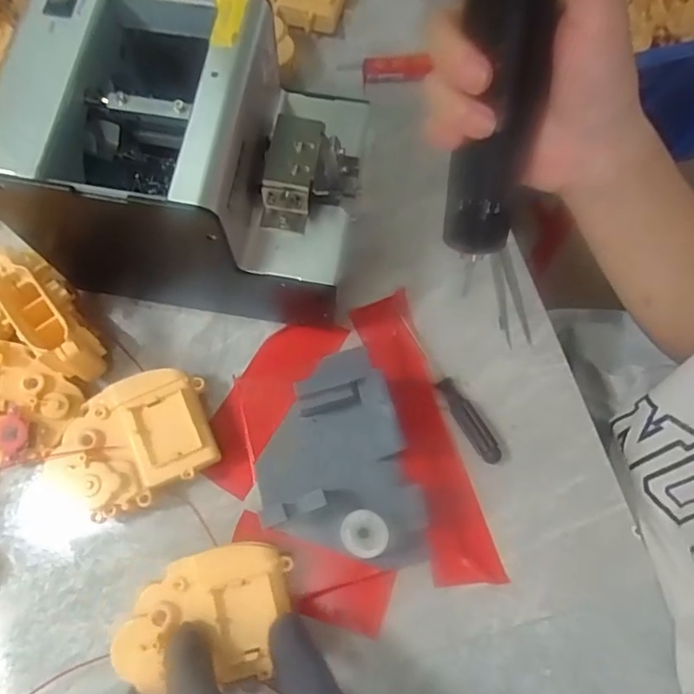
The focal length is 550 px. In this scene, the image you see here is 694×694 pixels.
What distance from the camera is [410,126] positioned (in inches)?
16.68

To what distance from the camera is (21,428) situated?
313mm

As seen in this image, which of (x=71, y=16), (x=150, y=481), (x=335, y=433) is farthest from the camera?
(x=335, y=433)

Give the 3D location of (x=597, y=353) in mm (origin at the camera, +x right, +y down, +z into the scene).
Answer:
(205, 6, 465)

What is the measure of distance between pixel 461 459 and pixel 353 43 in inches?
12.98

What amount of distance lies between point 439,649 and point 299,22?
457 mm

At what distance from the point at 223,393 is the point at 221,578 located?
0.382 feet

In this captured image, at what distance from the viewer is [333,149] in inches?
12.24

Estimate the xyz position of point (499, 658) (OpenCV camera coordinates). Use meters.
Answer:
(0.089, 0.183, 0.325)

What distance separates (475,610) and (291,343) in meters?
0.201

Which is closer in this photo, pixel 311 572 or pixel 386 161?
pixel 311 572

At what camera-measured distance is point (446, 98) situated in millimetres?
249

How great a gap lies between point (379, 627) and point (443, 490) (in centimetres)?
9.0

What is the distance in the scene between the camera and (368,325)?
37.8 centimetres

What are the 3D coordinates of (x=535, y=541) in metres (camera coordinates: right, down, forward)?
(0.115, 0.120, 0.344)

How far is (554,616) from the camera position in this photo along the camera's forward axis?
0.332m

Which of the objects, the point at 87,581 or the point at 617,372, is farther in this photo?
the point at 617,372

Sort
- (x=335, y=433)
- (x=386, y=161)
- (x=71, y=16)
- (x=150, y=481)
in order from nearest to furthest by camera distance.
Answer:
(x=71, y=16) → (x=150, y=481) → (x=335, y=433) → (x=386, y=161)

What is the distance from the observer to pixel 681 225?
0.300 meters

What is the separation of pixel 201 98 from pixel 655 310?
277 mm

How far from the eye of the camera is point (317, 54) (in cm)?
44.6

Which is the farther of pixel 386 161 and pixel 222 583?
pixel 386 161

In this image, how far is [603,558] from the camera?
1.123 ft
